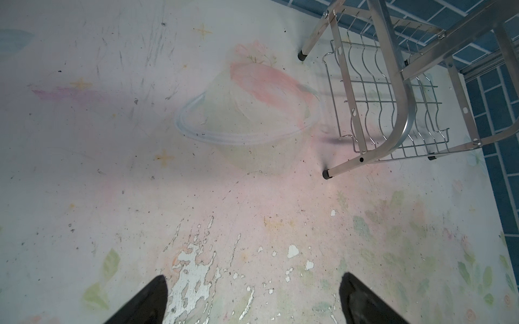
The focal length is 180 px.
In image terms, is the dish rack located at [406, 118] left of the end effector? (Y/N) N.
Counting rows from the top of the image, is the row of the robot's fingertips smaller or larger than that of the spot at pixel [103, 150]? The row number is larger for the robot's fingertips.
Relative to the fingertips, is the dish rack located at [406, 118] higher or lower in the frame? In the frame, the dish rack located at [406, 118] appears higher than the fingertips.
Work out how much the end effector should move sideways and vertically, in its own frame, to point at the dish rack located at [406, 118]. You'd move 6.4 in right and 2.0 in up.
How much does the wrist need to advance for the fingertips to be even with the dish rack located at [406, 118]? The dish rack located at [406, 118]: 5.3 in.
